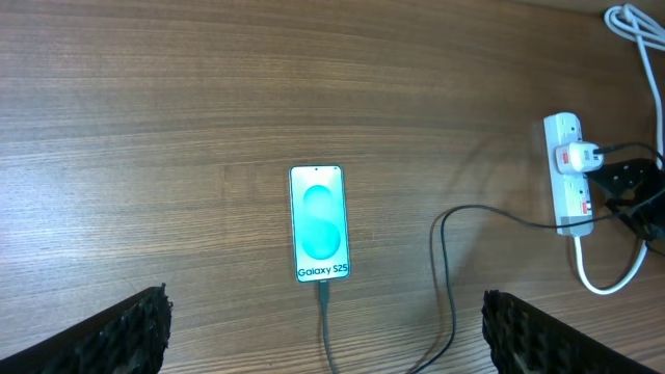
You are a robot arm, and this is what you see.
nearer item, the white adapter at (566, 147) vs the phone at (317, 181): the phone
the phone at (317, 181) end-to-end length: 5.6 in
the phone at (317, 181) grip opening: 2.8 in
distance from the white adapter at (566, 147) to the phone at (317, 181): 15.9 in
